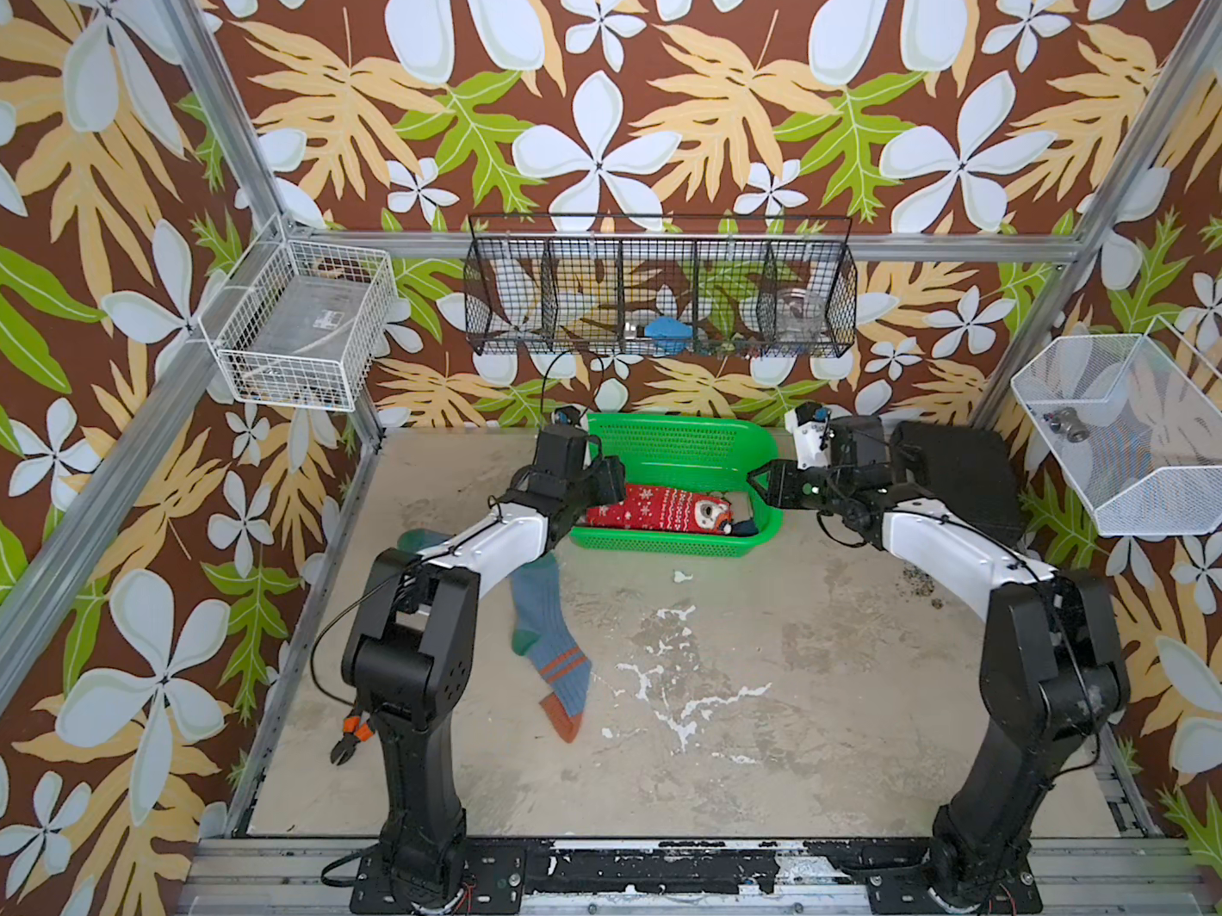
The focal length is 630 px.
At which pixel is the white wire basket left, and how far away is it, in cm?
(296, 325), 86.2 cm
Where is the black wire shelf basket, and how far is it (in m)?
(549, 284), 0.988 m
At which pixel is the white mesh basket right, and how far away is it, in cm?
(1150, 438), 83.1 cm
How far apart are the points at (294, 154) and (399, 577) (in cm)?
68.0
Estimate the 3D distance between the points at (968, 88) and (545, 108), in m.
0.537
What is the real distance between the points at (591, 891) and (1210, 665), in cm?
78.1
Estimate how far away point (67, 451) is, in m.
0.596
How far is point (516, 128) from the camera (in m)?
0.830
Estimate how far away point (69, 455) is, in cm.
59.9
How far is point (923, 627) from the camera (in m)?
0.974
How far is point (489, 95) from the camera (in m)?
0.803
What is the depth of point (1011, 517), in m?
1.029
